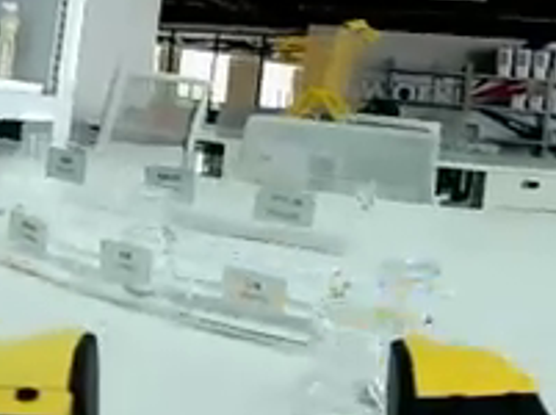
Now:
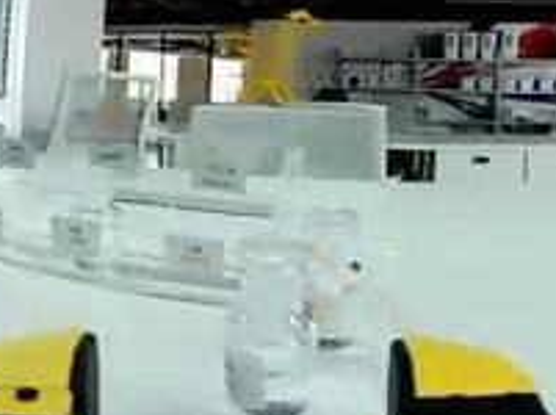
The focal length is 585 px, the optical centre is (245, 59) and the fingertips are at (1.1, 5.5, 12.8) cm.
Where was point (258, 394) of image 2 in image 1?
out of view
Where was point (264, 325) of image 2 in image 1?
[337, 392]
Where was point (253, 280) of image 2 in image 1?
[329, 347]
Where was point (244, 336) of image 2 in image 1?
[315, 402]
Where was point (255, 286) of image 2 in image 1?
[332, 353]
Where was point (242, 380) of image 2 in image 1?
out of view
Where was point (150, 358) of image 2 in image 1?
[205, 405]
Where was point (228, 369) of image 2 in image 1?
out of view
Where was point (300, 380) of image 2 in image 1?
out of view
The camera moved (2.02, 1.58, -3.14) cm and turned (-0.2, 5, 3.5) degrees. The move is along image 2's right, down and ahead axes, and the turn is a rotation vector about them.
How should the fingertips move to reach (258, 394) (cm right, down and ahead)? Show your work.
Match in image 1: out of view, so can't triangulate
Estimated depth ≈ 24.2 cm
Right of the camera ≈ 0.6 cm
Down from the camera ≈ 15.7 cm
Offset = (right, down, depth) - fingertips = (0.6, 15.7, 24.2) - (1.1, 5.5, 12.8) = (-0.5, 10.2, 11.4) cm
Would the fingertips close on that exact spot? no
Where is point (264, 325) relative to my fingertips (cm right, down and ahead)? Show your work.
Match in image 1: (337, 392)
Lens distortion: too large to triangulate
Estimated depth ≈ 24.8 cm
Right of the camera ≈ 0.9 cm
Down from the camera ≈ 12.1 cm
Offset = (right, down, depth) - fingertips = (0.9, 12.1, 24.8) - (1.1, 5.5, 12.8) = (-0.2, 6.6, 12.0) cm
Would the fingertips close on that exact spot? no
